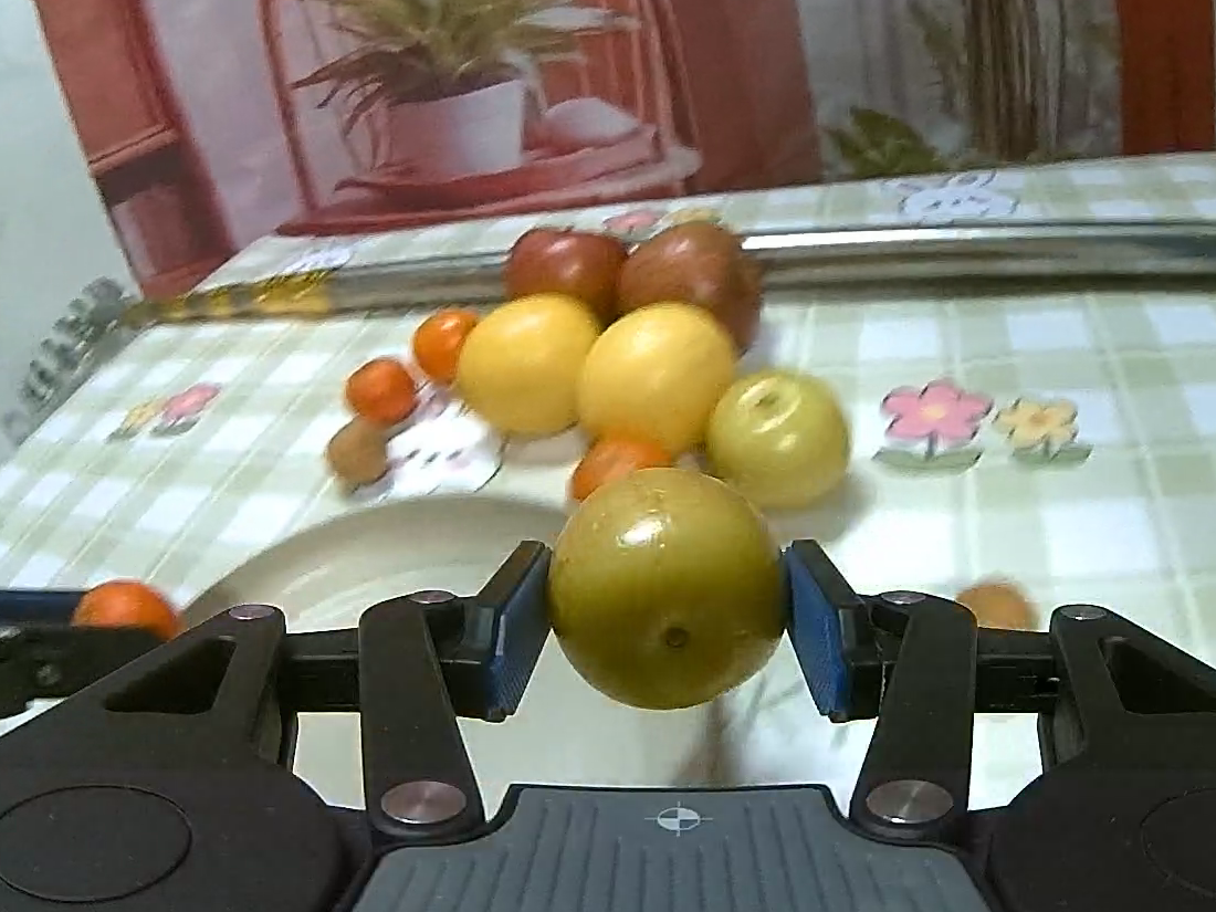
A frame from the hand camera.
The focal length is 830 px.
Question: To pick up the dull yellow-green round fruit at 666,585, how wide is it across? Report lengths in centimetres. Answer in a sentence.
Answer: The real width of the dull yellow-green round fruit at 666,585 is roughly 3.8cm.

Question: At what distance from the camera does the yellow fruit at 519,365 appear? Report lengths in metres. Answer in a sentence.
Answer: Seen from the camera, the yellow fruit at 519,365 lies at a depth of 0.319m.

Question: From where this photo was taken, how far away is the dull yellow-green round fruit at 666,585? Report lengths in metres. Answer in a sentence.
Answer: The range from the camera to the dull yellow-green round fruit at 666,585 is 0.123m.

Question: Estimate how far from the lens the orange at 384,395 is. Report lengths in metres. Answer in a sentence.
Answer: The orange at 384,395 lies at roughly 0.363m from the camera.

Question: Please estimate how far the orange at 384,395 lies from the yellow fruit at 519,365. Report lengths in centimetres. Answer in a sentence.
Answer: The distance from the orange at 384,395 to the yellow fruit at 519,365 is 8.5cm.

